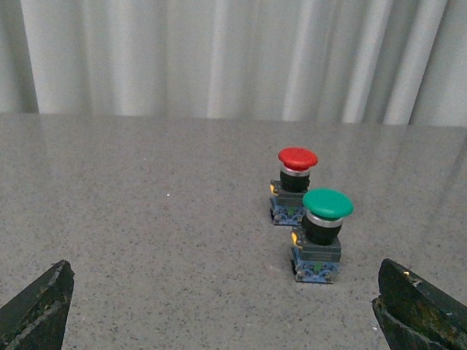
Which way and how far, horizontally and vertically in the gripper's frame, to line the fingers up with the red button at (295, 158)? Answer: right by 9.6 centimeters, down by 8.1 centimeters
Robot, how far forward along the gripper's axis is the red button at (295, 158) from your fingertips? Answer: 24.2 centimeters
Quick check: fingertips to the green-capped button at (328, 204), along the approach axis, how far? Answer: 15.0 centimeters
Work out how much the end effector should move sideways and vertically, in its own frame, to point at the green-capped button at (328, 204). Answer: right by 9.6 centimeters, down by 7.5 centimeters
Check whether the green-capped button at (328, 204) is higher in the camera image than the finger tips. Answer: yes
